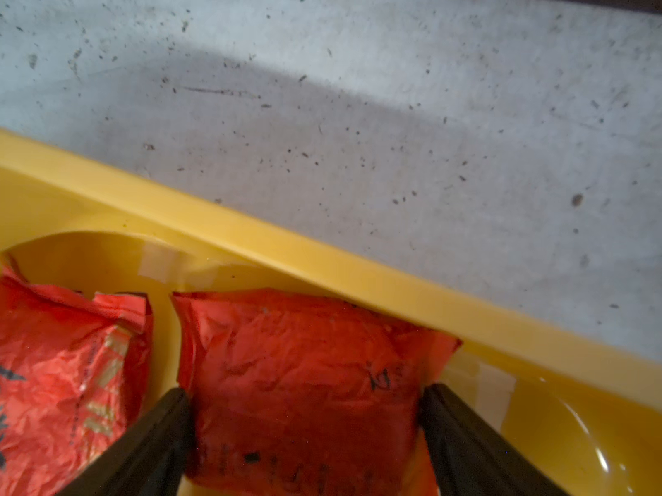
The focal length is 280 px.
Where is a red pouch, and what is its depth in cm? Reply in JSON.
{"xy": [305, 374], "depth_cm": 7.9}
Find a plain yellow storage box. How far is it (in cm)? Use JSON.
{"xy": [145, 242], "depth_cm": 10.8}
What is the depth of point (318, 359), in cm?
8.0
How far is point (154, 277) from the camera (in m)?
0.11
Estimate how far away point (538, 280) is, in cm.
10.1
